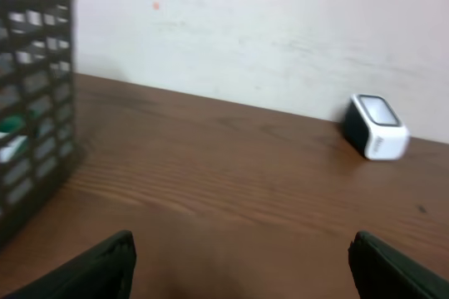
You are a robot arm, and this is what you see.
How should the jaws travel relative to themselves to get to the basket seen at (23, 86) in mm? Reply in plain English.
Estimate: 175 millimeters to the left, 23 millimeters up and 145 millimeters forward.
